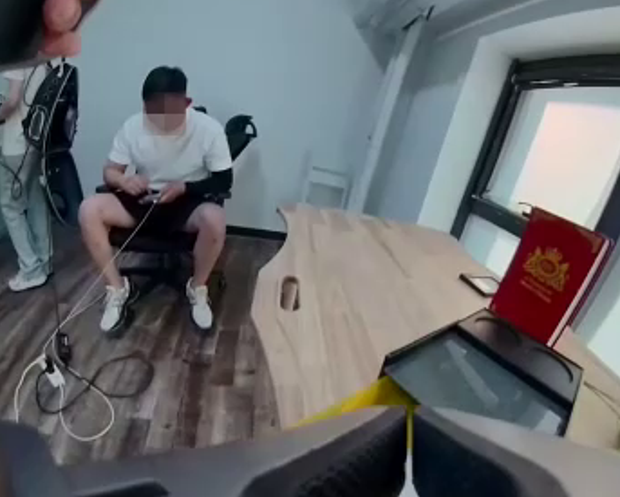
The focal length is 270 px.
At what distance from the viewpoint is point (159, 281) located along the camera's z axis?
1.59 m

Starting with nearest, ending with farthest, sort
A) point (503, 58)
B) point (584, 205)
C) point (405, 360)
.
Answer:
1. point (405, 360)
2. point (584, 205)
3. point (503, 58)

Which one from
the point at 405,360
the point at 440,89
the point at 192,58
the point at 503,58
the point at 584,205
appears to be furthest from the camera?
the point at 192,58

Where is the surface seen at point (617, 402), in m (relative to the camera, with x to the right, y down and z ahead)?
(0.516, 0.278, 0.230)

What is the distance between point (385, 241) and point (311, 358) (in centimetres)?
61.5

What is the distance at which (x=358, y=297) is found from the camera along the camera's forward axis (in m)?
0.53

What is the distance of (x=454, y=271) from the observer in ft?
2.40

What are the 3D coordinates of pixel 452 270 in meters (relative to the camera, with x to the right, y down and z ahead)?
(0.430, 0.064, 0.749)

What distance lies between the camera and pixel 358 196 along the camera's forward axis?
7.218ft

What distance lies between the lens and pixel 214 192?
1.41m

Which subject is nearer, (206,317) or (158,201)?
(158,201)

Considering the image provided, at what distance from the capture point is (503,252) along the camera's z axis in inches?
46.07

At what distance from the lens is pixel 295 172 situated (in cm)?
251.6

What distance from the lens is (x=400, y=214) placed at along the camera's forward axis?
1793mm

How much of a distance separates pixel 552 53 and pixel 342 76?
1.66 meters

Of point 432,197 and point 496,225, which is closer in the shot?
point 496,225

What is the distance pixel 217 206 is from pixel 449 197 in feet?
4.14

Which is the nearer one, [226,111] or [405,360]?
[405,360]

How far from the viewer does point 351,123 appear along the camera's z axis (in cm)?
233.1

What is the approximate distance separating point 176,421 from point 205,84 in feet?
7.70

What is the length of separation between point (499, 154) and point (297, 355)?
158.5 centimetres

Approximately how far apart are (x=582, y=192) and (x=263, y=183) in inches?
94.00

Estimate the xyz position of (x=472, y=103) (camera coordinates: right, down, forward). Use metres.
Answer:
(0.839, -0.840, 1.240)
